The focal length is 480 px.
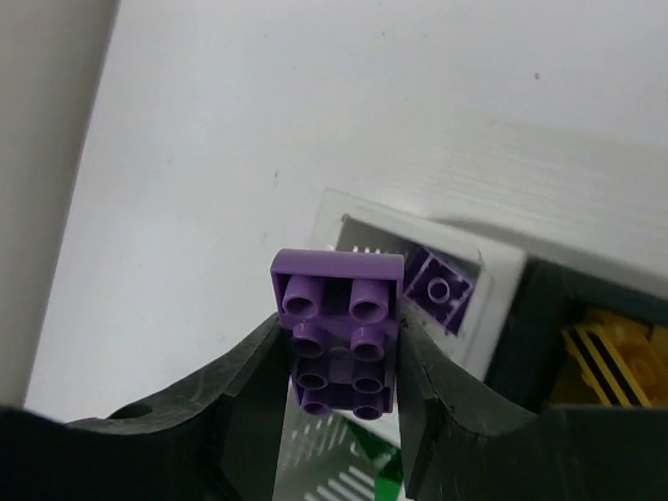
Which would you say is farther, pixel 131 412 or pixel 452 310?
pixel 452 310

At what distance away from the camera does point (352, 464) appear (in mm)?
321

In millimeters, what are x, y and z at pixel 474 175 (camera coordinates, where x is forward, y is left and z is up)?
(336, -100, 53)

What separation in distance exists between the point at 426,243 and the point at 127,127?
0.45 m

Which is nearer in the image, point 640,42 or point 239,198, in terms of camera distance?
point 640,42

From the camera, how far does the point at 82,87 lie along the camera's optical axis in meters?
0.62

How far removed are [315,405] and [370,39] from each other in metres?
0.33

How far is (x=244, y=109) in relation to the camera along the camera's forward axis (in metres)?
0.46

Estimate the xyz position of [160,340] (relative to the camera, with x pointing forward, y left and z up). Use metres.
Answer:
(0.499, 0.178, -0.092)

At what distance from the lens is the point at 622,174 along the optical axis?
0.939ft

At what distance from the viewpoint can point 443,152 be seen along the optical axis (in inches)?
13.78

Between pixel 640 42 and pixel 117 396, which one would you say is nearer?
pixel 640 42

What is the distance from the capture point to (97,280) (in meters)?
0.56

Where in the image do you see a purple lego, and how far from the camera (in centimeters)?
(335, 285), 13.0 centimeters

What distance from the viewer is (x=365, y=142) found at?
0.39 metres

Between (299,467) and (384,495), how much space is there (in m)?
0.05

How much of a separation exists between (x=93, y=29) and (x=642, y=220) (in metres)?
0.64

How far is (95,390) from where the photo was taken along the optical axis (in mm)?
551
